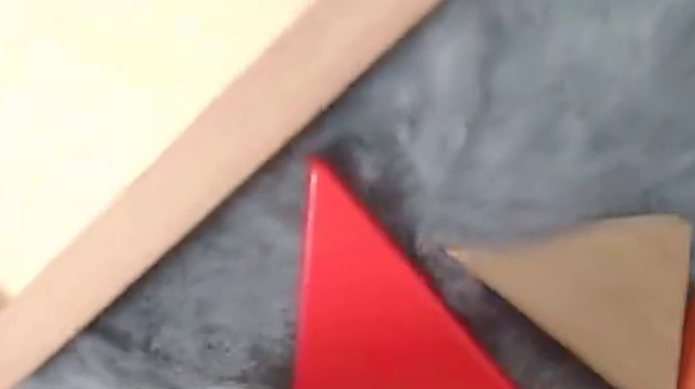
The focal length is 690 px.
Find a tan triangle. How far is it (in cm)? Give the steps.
Location: (602, 284)
Edge pixels: (558, 339), (657, 215)
Apparent size = √((657 - 558)² + (339 - 215)²) = 159 px
Real size ≈ 2.3 cm
Distance = focal length × real size / apparent size = 690 × 2.3 / 159 = 10.0 cm
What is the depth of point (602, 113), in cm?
9.9
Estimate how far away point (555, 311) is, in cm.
10.6
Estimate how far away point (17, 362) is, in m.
0.107
